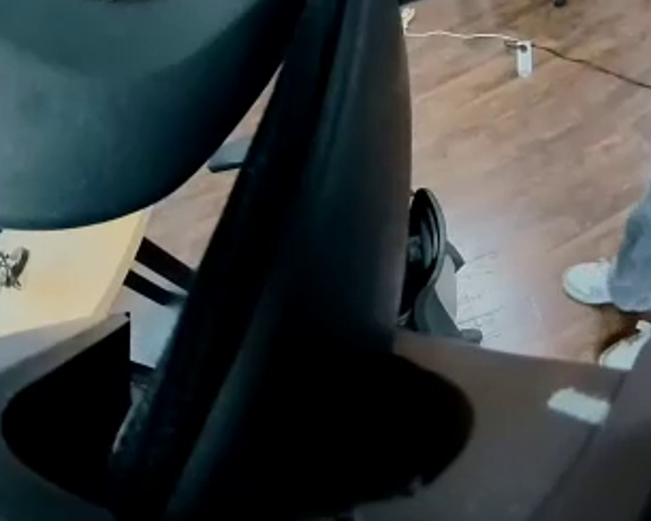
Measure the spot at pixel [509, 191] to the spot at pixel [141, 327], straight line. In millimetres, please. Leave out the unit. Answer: 1609
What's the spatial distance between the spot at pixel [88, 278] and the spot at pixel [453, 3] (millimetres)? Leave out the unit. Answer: 2167
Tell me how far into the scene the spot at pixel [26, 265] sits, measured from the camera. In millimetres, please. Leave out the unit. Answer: 667
